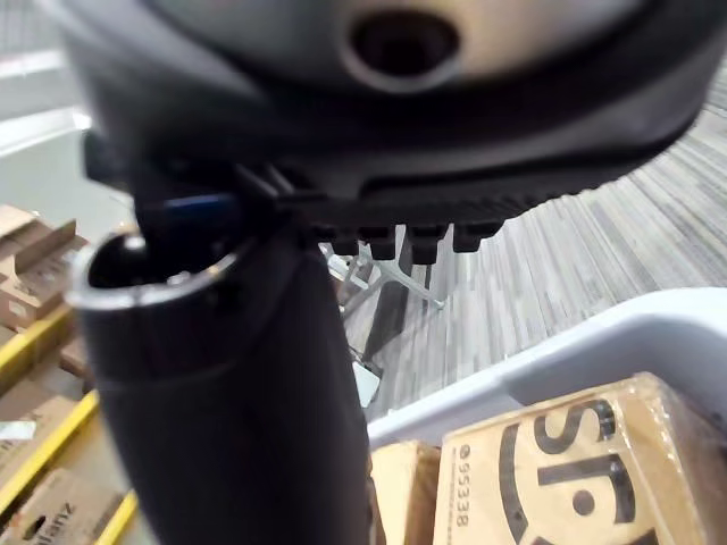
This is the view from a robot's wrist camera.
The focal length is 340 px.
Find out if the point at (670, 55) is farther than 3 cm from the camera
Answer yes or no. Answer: yes
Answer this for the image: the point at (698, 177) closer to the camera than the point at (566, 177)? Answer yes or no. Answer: no
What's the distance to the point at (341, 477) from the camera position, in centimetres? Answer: Maybe 6.4 cm.
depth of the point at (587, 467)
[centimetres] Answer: I'd say 14.5 cm.
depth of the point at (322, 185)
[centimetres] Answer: 5.5 cm from the camera.
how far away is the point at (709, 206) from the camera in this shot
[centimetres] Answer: Around 72.8 cm.
